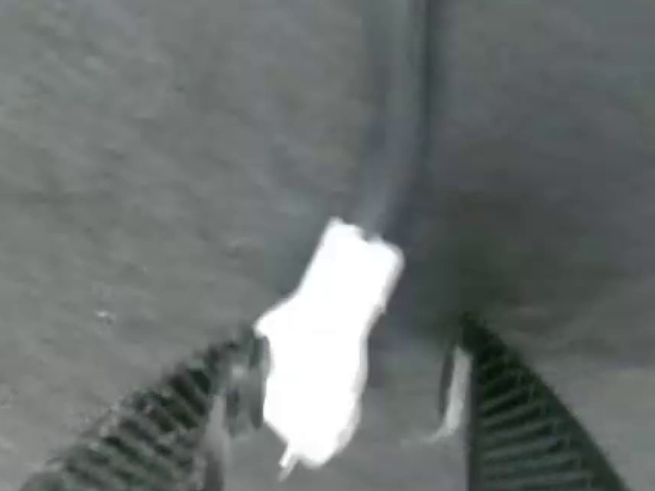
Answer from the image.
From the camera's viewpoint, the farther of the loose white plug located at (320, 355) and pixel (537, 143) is the loose white plug located at (320, 355).
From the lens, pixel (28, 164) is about four inches away.
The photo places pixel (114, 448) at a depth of four inches.
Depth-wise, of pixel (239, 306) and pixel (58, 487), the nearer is pixel (58, 487).
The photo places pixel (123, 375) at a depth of five inches.
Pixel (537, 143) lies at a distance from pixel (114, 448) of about three inches.
